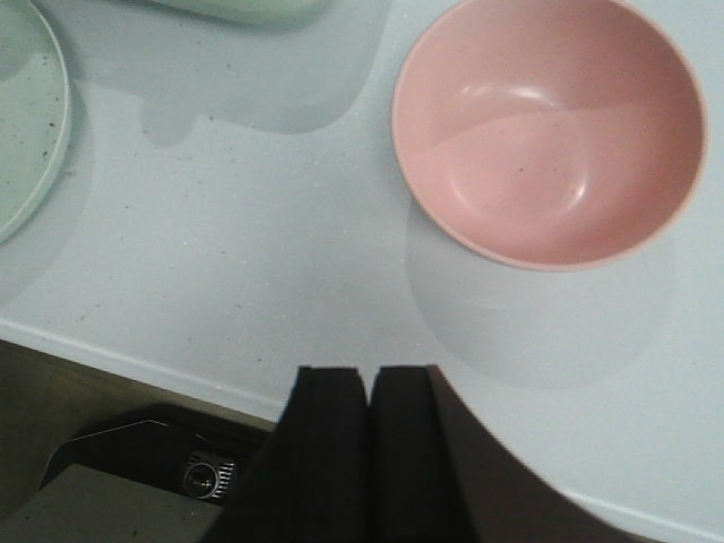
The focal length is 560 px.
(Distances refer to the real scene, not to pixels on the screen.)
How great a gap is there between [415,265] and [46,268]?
19.3cm

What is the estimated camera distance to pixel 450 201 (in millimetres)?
281

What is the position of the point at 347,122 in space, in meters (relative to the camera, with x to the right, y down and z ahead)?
(-0.006, -0.075, 0.307)

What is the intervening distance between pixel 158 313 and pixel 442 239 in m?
0.152

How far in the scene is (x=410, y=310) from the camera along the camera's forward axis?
0.930ft

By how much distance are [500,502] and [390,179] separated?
9.45 inches

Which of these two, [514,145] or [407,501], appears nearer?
[407,501]

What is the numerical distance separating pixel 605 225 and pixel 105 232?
0.251m

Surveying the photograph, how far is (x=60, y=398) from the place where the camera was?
1.020 metres

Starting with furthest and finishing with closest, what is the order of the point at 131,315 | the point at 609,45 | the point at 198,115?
the point at 198,115, the point at 131,315, the point at 609,45

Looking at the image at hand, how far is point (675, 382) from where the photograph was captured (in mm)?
271

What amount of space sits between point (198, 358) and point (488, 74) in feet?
0.677

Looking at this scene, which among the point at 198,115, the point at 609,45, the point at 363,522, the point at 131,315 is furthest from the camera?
the point at 198,115

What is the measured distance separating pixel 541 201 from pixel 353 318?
11.2 cm

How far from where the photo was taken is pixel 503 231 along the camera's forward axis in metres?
0.279

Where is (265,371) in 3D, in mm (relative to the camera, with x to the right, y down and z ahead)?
(-47, 57, 279)

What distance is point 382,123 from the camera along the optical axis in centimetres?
30.7

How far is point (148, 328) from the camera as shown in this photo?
28.6cm

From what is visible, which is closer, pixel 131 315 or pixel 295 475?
pixel 295 475

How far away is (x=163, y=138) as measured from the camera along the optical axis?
308mm

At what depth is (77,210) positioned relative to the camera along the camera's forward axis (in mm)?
300

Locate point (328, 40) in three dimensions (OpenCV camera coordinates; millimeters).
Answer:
(-17, -124, 319)

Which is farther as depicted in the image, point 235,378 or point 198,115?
point 198,115
